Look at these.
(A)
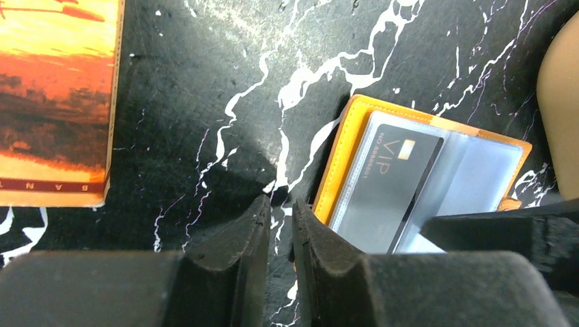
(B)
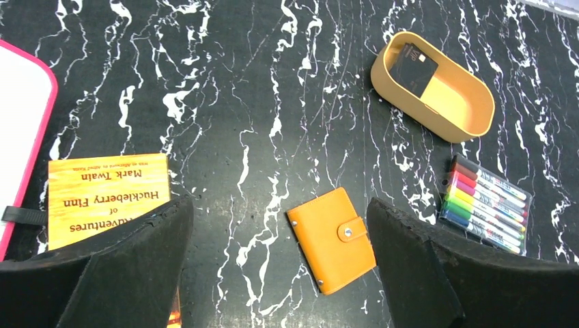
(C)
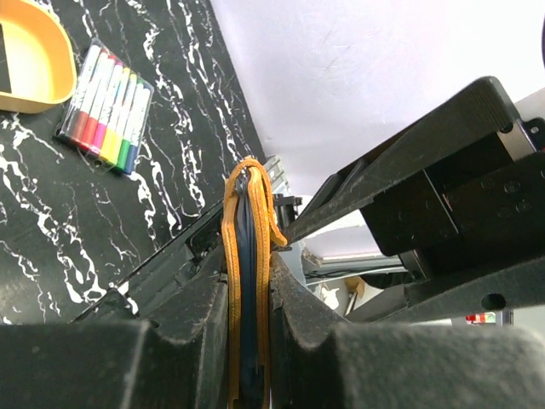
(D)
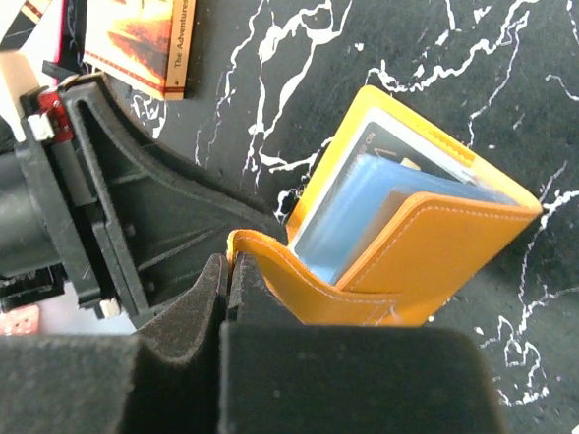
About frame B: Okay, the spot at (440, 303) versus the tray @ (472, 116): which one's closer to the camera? The spot at (440, 303).
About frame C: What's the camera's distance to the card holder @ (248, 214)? 10.9 centimetres.
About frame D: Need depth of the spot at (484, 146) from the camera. 17.3 centimetres.
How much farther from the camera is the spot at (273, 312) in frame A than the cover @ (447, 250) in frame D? 2.5 centimetres.
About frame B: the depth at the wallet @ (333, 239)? 34.5 centimetres.
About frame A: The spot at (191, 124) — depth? 12.2 centimetres.
